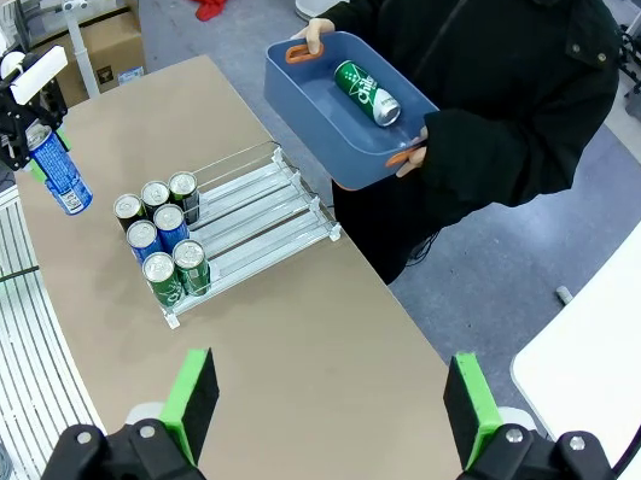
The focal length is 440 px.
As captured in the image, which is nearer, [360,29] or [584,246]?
[360,29]

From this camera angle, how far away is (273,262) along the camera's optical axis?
836 mm

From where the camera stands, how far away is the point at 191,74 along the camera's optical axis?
106.5cm

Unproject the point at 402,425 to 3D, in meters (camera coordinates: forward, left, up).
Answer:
(0.722, -0.147, -0.332)

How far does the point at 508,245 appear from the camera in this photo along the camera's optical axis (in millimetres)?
2019

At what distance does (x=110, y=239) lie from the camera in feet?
2.678

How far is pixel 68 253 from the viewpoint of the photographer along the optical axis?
2.583 ft

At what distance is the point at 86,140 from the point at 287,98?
57.1 cm

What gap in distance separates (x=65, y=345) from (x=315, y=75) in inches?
30.31

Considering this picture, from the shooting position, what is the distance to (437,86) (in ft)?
2.277

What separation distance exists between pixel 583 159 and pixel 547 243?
32.89 inches

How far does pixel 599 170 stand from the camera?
2.417m

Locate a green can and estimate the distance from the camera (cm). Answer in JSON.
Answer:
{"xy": [367, 92], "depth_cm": 71.8}

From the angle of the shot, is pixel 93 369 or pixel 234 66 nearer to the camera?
pixel 93 369

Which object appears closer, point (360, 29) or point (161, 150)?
point (360, 29)

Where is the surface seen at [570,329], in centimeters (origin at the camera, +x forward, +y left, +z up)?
(86.0, -56.7, -20.4)

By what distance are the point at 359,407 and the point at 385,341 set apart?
0.134 meters

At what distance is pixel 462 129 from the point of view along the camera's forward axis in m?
0.611
